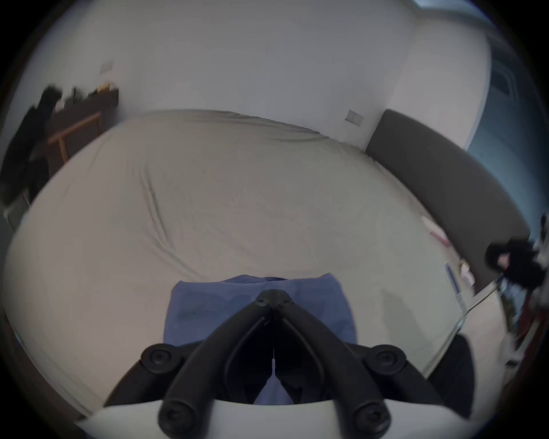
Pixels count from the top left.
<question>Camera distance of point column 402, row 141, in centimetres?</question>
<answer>90.5 cm.</answer>
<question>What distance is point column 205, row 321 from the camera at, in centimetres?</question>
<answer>14.5 cm.</answer>
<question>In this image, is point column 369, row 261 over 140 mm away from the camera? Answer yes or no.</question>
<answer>Yes.</answer>
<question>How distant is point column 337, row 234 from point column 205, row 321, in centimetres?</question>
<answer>31.8 cm.</answer>
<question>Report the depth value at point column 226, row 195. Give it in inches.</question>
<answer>14.1 in.</answer>
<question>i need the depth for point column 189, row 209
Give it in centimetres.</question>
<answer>30.2 cm.</answer>
